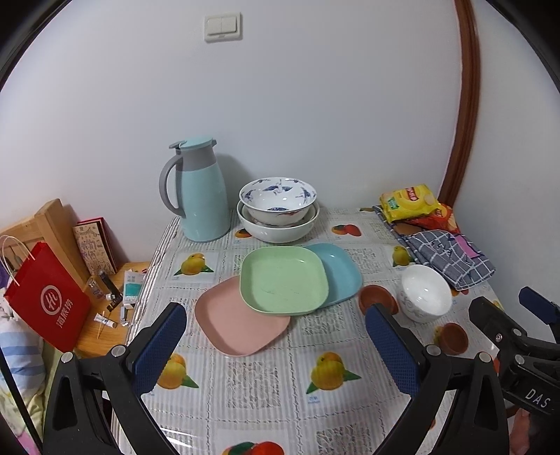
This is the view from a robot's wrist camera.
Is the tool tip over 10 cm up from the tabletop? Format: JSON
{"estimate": true}
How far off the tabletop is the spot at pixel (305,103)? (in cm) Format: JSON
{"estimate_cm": 30.0}
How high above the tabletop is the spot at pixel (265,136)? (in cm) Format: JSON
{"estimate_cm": 20.8}
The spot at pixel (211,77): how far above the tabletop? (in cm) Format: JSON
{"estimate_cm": 37.8}
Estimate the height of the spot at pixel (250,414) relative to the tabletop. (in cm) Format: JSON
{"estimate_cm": 0.0}
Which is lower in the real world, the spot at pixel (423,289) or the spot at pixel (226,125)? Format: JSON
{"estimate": "spot at pixel (423,289)"}
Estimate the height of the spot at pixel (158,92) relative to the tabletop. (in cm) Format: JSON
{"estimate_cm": 36.4}
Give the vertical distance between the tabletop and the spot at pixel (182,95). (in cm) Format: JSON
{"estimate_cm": 34.2}
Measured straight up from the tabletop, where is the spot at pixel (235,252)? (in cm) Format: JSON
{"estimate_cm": 0.0}
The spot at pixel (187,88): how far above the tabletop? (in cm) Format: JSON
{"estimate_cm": 35.8}
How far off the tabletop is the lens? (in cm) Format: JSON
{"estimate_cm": 32.9}
